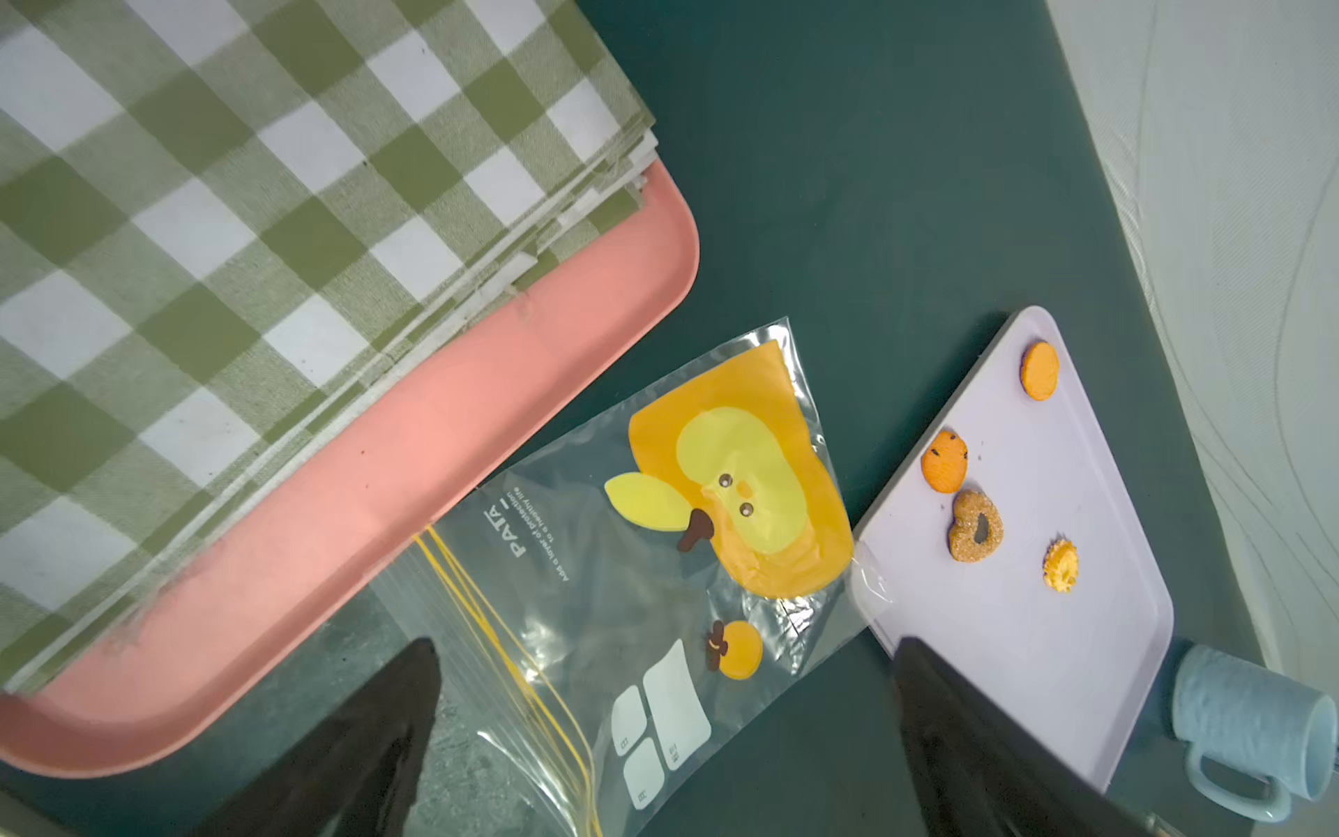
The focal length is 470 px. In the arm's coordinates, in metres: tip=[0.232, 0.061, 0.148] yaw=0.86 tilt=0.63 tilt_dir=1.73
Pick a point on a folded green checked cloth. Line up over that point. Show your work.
Folded green checked cloth: at (252, 217)
Where the gripper would land: (539, 522)
Gap right in the picture ≈ -0.097 m
Gap up in the picture ≈ 0.111 m
Picture right, in the arm's axes = (cos(yaw), sin(yaw)) = (cos(0.86), sin(0.86)) = (0.652, 0.758)
Picture up, in the arm's axes = (-sin(yaw), cos(yaw)) = (-0.758, 0.652)
Move = gap right × picture right + gap up × picture up = -0.097 × (0.652, 0.758) + 0.111 × (-0.758, 0.652) = (-0.147, -0.001) m
Target = tip + move = (0.232, 0.061) + (-0.147, -0.001) = (0.085, 0.060) m
Length of the move = √((-0.147)² + (-0.001)²) = 0.147 m
Lined up before moving (within 0.02 m)? 0.147 ≥ 0.02, so no
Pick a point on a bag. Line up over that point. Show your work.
Bag: at (653, 579)
Where the gripper would land: (539, 522)
Gap right in the picture ≈ 0.057 m
Gap up in the picture ≈ -0.034 m
Picture right, in the arm's axes = (cos(yaw), sin(yaw)) = (cos(0.86), sin(0.86)) = (0.652, 0.758)
Picture up, in the arm's axes = (-sin(yaw), cos(yaw)) = (-0.758, 0.652)
Move = gap right × picture right + gap up × picture up = 0.057 × (0.652, 0.758) + (-0.034) × (-0.758, 0.652) = (0.063, 0.021) m
Target = tip + move = (0.232, 0.061) + (0.063, 0.021) = (0.295, 0.082) m
Length of the move = √(0.063² + 0.021²) = 0.066 m
Lined up before moving (within 0.02 m)? 0.066 ≥ 0.02, so no
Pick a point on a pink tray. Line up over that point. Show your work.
Pink tray: at (506, 405)
Where the gripper would land: (539, 522)
Gap right in the picture ≈ -0.015 m
Gap up in the picture ≈ 0.051 m
Picture right, in the arm's axes = (cos(yaw), sin(yaw)) = (cos(0.86), sin(0.86)) = (0.652, 0.758)
Picture up, in the arm's axes = (-sin(yaw), cos(yaw)) = (-0.758, 0.652)
Move = gap right × picture right + gap up × picture up = -0.015 × (0.652, 0.758) + 0.051 × (-0.758, 0.652) = (-0.048, 0.022) m
Target = tip + move = (0.232, 0.061) + (-0.048, 0.022) = (0.184, 0.083) m
Length of the move = √((-0.048)² + 0.022²) = 0.053 m
Lined up before moving (within 0.02 m)? 0.053 ≥ 0.02, so no
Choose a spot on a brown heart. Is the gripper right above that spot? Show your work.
Brown heart: at (976, 526)
Where the gripper would land: (539, 522)
Gap right in the picture ≈ 0.306 m
Gap up in the picture ≈ -0.034 m
Picture right, in the arm's axes = (cos(yaw), sin(yaw)) = (cos(0.86), sin(0.86)) = (0.652, 0.758)
Picture up, in the arm's axes = (-sin(yaw), cos(yaw)) = (-0.758, 0.652)
Move = gap right × picture right + gap up × picture up = 0.306 × (0.652, 0.758) + (-0.034) × (-0.758, 0.652) = (0.225, 0.210) m
Target = tip + move = (0.232, 0.061) + (0.225, 0.210) = (0.457, 0.271) m
Length of the move = √(0.225² + 0.210²) = 0.308 m
Lined up (within 0.02 m)? 0.308 ≥ 0.02, so no
